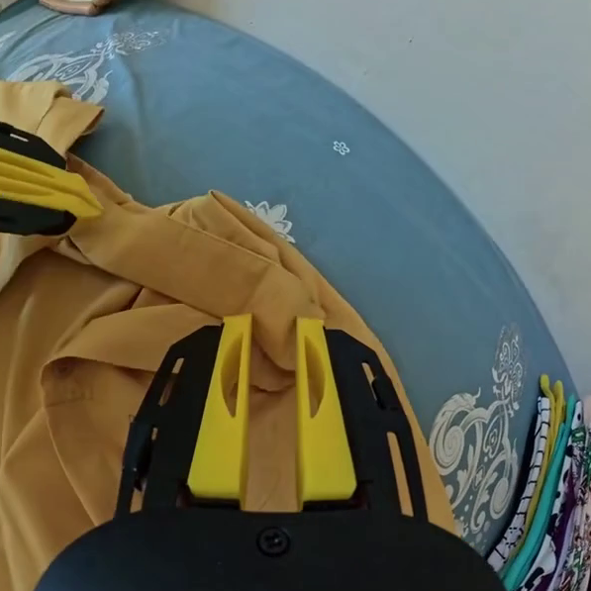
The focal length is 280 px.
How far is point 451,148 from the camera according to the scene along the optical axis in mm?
393

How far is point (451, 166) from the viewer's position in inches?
16.09

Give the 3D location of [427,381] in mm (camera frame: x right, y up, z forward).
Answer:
(146, -91, 277)

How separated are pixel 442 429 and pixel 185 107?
0.48 m

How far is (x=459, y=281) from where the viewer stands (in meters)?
0.34

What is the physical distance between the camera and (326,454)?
0.06 meters

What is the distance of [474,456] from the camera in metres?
0.28

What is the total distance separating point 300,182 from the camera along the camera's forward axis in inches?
11.52

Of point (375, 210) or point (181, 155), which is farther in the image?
point (375, 210)

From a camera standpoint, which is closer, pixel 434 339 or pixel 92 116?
pixel 92 116

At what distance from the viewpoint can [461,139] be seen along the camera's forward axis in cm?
37.4

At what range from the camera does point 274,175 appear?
0.28m

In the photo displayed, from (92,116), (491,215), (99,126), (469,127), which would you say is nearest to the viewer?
(92,116)

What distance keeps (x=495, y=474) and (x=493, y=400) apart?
0.11 m

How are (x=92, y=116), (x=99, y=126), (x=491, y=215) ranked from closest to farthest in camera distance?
1. (x=92, y=116)
2. (x=99, y=126)
3. (x=491, y=215)

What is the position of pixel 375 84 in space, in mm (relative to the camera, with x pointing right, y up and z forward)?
(136, 349, 378)

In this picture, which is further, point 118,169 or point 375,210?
point 375,210

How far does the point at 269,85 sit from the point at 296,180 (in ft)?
0.61

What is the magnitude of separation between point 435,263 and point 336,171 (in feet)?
0.55

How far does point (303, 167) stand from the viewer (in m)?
0.30

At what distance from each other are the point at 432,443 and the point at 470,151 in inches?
17.35

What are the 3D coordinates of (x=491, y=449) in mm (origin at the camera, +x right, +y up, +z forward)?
(277, -203, 291)

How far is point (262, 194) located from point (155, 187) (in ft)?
0.34
